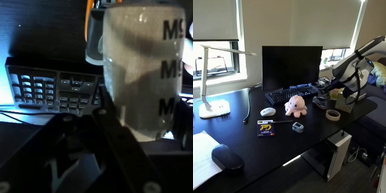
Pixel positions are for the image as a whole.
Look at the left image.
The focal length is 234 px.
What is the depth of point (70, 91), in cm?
42.3
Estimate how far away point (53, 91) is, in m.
0.412
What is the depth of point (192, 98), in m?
0.418
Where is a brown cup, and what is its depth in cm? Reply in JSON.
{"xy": [141, 58], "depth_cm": 13.0}
